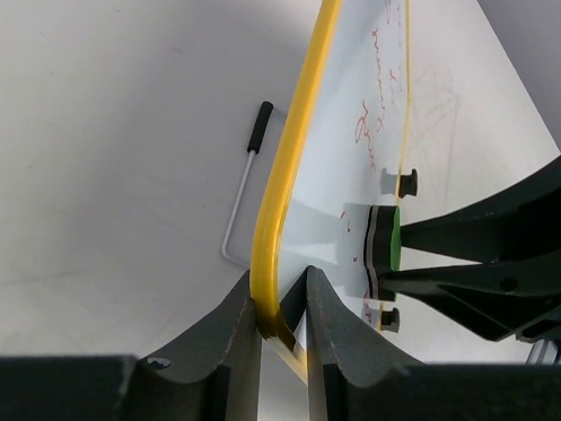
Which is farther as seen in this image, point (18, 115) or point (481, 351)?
point (481, 351)

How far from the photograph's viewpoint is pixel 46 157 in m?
0.269

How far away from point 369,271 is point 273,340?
0.163 m

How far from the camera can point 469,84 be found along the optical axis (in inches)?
24.23

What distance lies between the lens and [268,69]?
1.297 ft

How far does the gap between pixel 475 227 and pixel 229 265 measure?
167 mm

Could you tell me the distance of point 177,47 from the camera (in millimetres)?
346

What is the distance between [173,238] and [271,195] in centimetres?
19.6

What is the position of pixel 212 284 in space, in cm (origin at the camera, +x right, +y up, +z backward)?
(-4.7, -5.2, -30.9)

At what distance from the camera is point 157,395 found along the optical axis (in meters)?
0.039

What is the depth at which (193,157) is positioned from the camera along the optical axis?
328 millimetres

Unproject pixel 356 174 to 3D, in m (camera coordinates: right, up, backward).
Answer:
(0.039, 0.018, -0.229)

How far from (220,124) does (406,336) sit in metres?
0.254

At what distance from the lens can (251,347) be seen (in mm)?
86

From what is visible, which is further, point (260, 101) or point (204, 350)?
point (260, 101)

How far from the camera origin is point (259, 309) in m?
0.115

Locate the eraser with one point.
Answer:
(392,238)

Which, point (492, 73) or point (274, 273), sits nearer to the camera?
point (274, 273)
